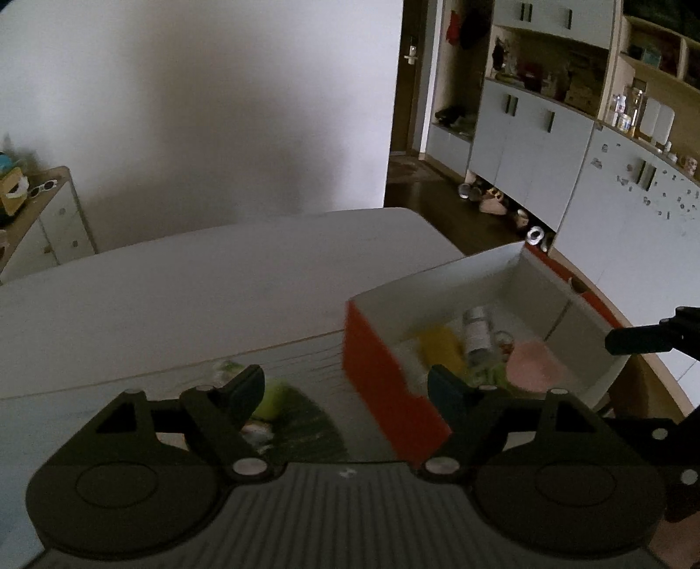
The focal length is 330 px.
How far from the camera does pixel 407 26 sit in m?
2.185

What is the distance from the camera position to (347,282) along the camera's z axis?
19.57 inches

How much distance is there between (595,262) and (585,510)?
2119 mm

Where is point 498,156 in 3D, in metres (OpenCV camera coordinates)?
(1.137, -1.021, 2.101)

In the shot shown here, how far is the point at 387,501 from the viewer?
0.050 m

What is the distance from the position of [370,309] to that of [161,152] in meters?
1.069

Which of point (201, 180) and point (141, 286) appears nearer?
point (141, 286)

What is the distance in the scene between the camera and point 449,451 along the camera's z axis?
6.6cm

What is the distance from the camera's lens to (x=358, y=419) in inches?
13.20

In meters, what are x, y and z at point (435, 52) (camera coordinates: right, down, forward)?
(0.785, -2.129, 2.246)

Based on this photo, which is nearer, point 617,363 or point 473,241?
point 617,363

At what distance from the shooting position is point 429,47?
226.4 centimetres

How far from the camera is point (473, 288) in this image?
41.2 cm

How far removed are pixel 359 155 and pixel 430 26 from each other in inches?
82.58

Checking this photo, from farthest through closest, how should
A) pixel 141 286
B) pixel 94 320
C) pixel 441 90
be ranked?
1. pixel 441 90
2. pixel 141 286
3. pixel 94 320

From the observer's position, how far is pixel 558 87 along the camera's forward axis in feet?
5.291

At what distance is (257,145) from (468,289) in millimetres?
1011

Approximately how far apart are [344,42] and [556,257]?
1812mm

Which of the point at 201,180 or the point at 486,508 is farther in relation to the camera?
the point at 201,180

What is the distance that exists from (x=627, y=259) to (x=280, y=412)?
195.7cm

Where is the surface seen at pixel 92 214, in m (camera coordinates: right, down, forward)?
(-0.996, -0.310, 0.976)

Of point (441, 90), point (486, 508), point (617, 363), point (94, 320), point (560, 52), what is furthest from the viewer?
point (441, 90)

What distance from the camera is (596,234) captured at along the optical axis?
4.925 ft
